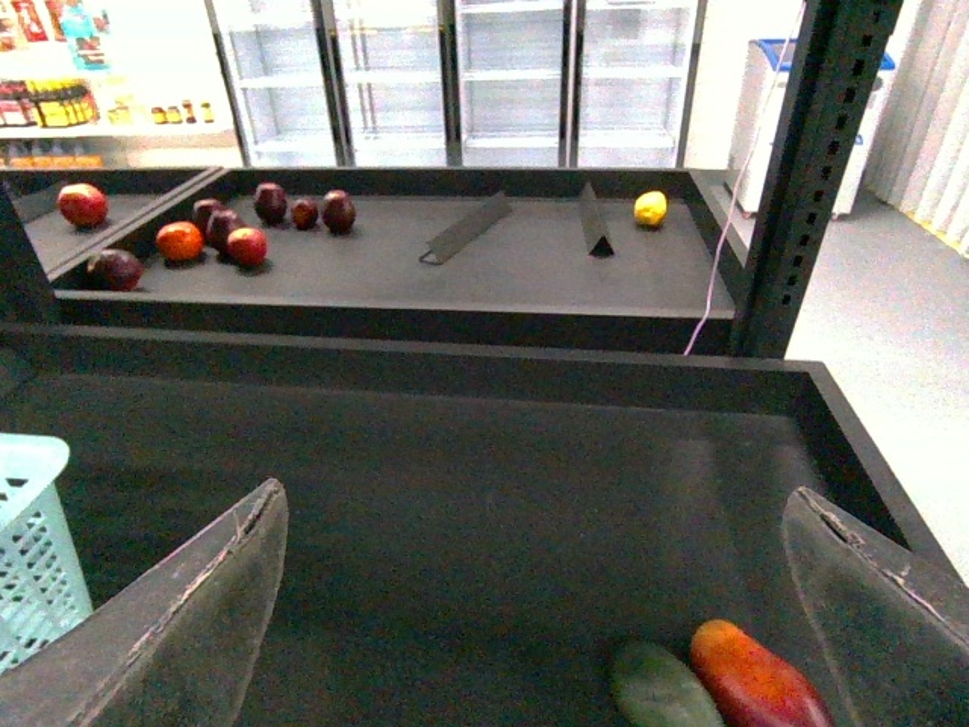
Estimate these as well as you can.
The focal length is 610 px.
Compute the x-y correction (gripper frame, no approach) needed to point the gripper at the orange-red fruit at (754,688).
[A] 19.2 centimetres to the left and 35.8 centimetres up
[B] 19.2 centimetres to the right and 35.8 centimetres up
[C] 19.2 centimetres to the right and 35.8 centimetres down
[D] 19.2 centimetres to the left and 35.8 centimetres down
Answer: [C] 19.2 centimetres to the right and 35.8 centimetres down
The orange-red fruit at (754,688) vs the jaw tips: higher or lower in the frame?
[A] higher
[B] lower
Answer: [B] lower
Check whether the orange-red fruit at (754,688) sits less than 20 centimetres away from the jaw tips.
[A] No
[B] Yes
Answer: [A] No
